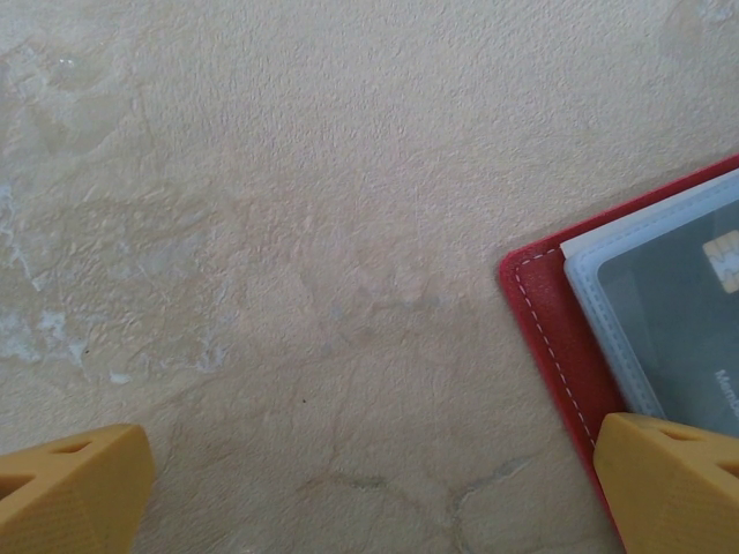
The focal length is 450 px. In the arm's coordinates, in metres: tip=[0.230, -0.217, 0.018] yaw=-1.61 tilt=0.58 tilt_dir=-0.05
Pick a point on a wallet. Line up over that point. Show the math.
Wallet: pixel (537, 289)
Going straight down, the gripper lands at: (368, 433)
Offset right in the picture: about 0.038 m
Offset up in the picture: about 0.032 m
Picture right, in the arm's axes = (cos(yaw), sin(yaw)) = (cos(-1.61), sin(-1.61)) = (-0.039, -0.999)
Picture up, in the arm's axes = (-sin(yaw), cos(yaw)) = (0.999, -0.039)
Move = offset right * picture right + offset up * picture up = 0.038 * (-0.039, -0.999) + 0.032 * (0.999, -0.039) = (0.030, -0.039) m
Goal = tip + move = (0.230, -0.217) + (0.030, -0.039) = (0.260, -0.256) m
Distance to move = sqrt(0.030^2 + (-0.039)^2) = 0.049 m
Lined up to begin with (within 0.02 m)? 0.049 >= 0.02, so no
